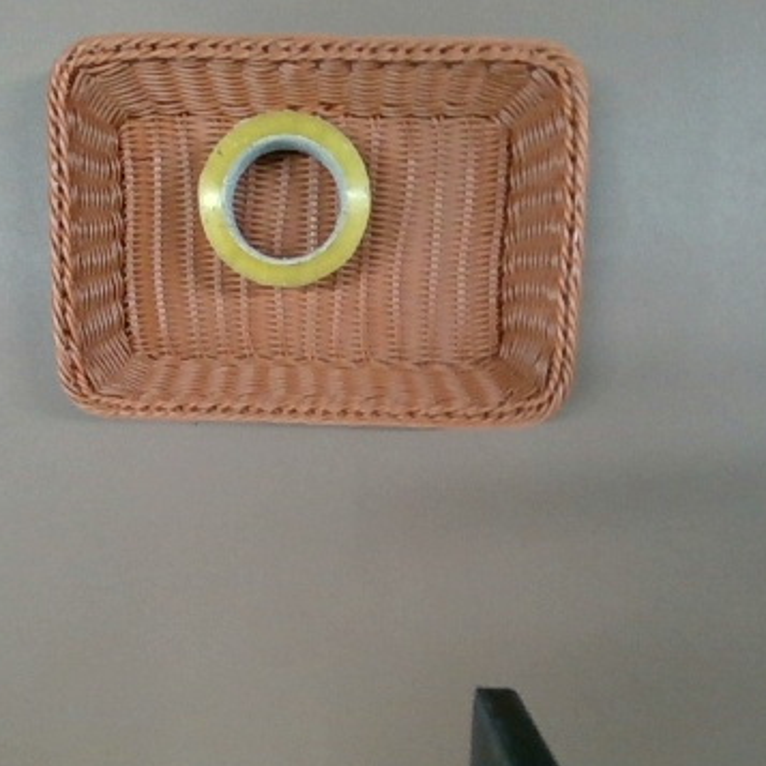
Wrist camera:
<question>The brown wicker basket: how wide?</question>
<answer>34.5 cm</answer>
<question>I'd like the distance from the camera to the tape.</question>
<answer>59.4 cm</answer>
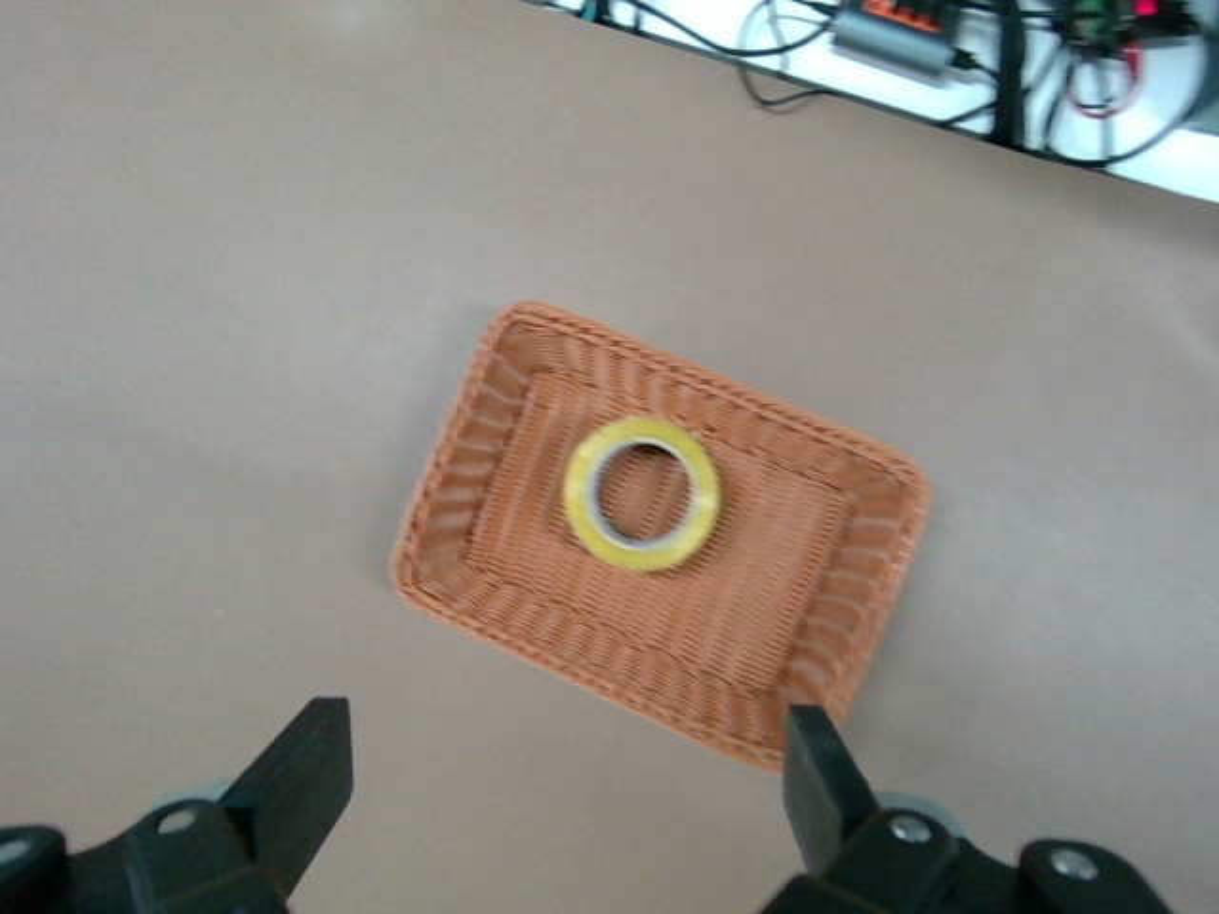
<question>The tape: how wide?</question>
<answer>11.8 cm</answer>
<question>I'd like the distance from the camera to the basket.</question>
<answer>60.0 cm</answer>
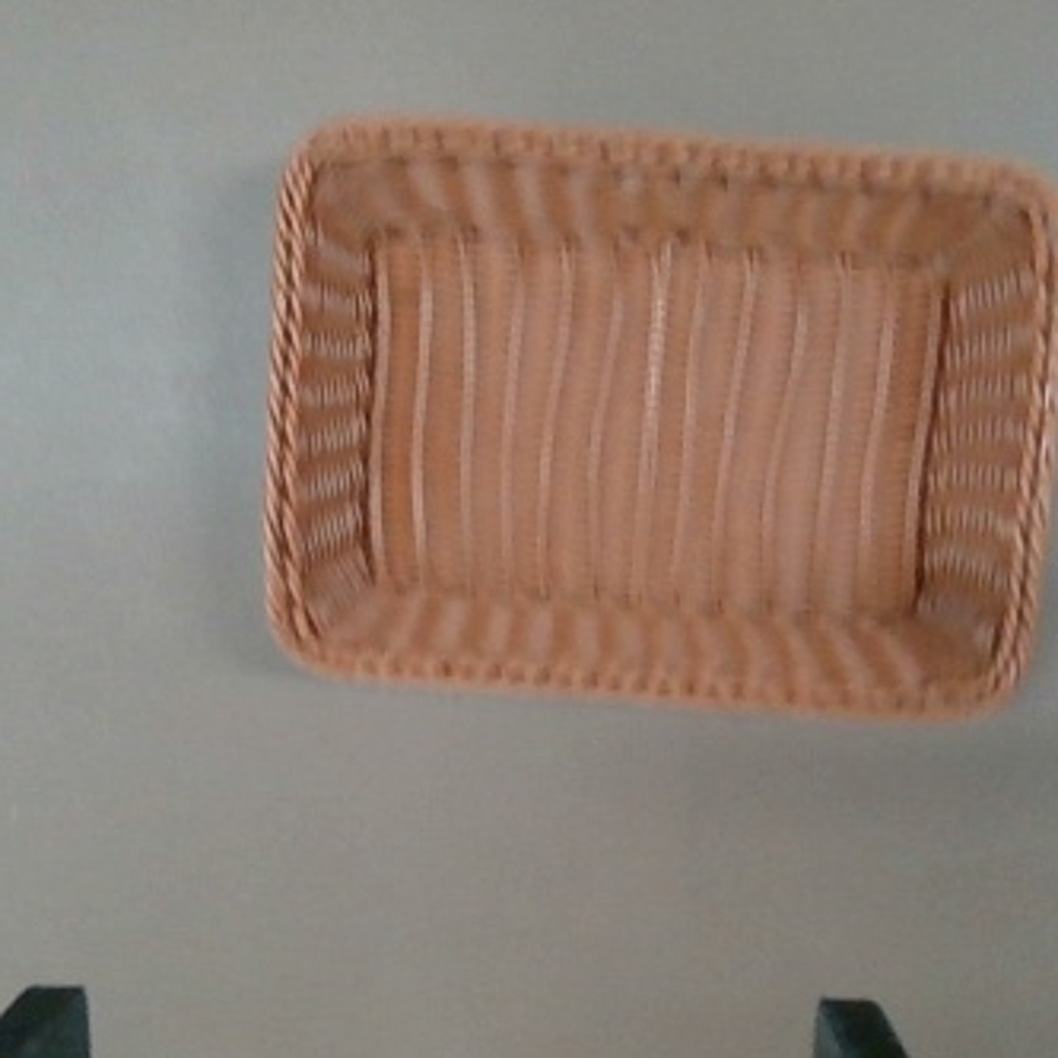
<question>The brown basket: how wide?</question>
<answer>24.5 cm</answer>
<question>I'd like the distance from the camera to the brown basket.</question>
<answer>56.7 cm</answer>
